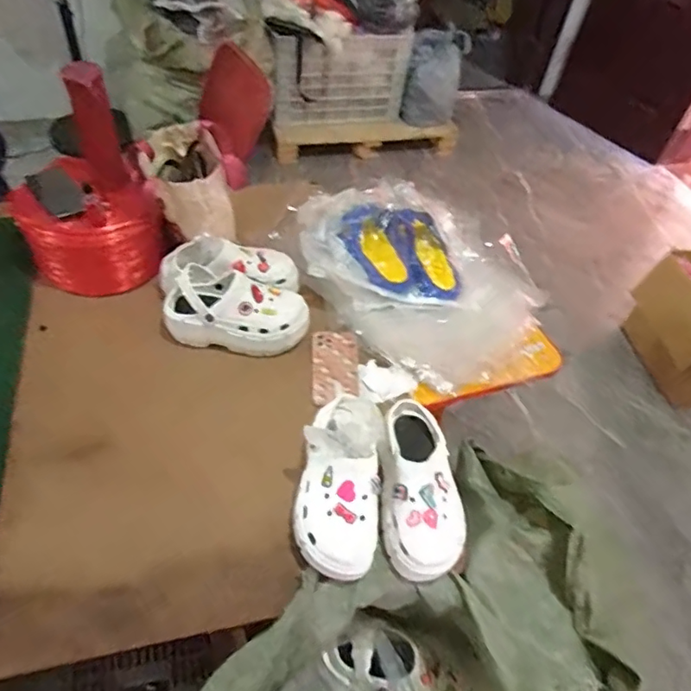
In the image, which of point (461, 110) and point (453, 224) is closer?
point (453, 224)

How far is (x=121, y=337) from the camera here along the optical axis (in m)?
0.969

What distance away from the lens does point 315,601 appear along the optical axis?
2.307 feet

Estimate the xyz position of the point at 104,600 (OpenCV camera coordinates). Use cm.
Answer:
(-31.1, 32.9, 68.6)

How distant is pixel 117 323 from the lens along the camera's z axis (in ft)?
3.176

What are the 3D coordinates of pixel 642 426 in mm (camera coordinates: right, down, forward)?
(901, 247, 1689)

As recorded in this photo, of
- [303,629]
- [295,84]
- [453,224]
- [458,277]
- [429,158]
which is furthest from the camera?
[429,158]

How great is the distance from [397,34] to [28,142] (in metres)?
1.542

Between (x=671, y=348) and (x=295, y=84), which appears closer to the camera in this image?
(x=671, y=348)

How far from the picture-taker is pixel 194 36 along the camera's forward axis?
1879 mm

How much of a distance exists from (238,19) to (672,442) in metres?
2.040

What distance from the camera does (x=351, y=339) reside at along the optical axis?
37.88 inches

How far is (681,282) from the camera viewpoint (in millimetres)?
1686

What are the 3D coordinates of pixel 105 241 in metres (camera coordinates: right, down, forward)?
(-0.417, -0.180, 0.942)

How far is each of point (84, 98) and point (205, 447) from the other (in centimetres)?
63.5

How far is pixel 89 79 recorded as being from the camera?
86.8 centimetres

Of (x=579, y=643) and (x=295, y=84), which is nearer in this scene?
(x=579, y=643)

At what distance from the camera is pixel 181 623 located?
682 millimetres

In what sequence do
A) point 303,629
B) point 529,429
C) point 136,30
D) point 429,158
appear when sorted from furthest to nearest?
1. point 429,158
2. point 136,30
3. point 529,429
4. point 303,629

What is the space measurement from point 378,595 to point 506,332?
53.3cm

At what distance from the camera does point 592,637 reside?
871mm

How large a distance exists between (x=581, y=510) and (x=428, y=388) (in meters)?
0.338

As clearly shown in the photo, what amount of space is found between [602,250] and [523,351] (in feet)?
4.814
